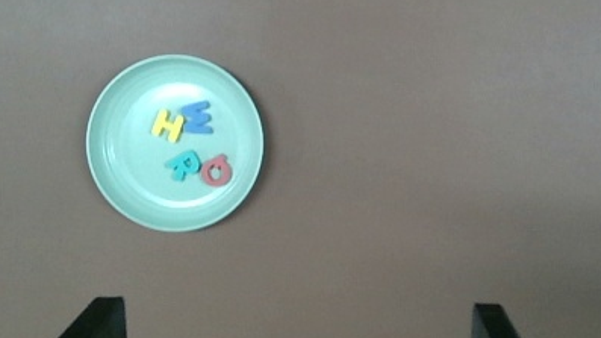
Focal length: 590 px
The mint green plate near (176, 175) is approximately 0.20 m in width.
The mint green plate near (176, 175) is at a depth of 0.68 m.
